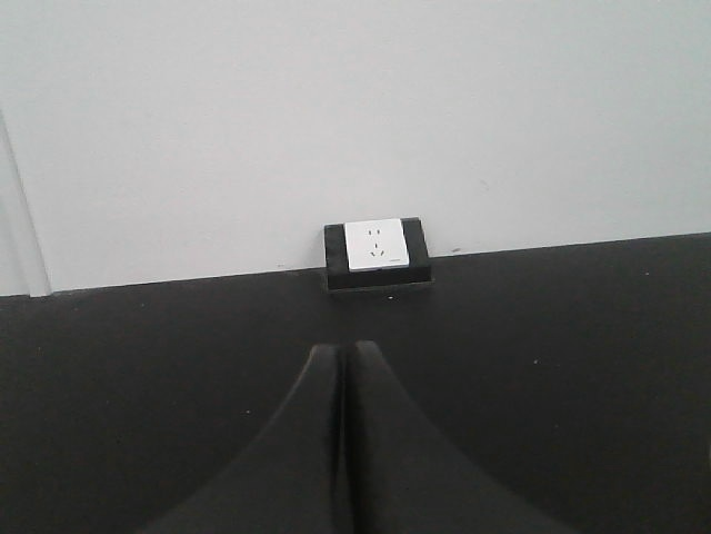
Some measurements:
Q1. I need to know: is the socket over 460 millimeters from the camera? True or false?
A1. true

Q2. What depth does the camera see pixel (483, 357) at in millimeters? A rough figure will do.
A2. 576

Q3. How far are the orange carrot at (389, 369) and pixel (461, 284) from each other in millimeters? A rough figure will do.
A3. not in this picture

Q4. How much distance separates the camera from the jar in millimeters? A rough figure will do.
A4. not in view

